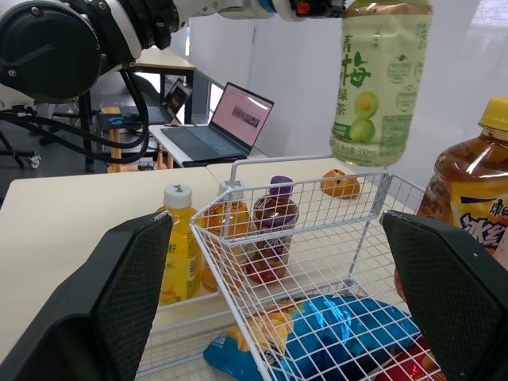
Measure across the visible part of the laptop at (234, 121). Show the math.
Real size: about 35.0 cm
Edges: (187, 154), (266, 99)
Size in pixels = sqrt((266 - 187)^2 + (154 - 99)^2) = 96 px
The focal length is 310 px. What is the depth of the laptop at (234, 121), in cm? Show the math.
Distance = focal length * real size / size in pixels = 310 * 35.0 / 96 = 113.0 cm
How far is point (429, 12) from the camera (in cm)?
19.6
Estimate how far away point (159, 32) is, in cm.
27.4
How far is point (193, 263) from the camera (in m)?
0.36
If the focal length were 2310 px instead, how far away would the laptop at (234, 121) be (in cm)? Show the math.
Distance = focal length * real size / size in pixels = 2310 * 35.0 / 96 = 842.2 cm
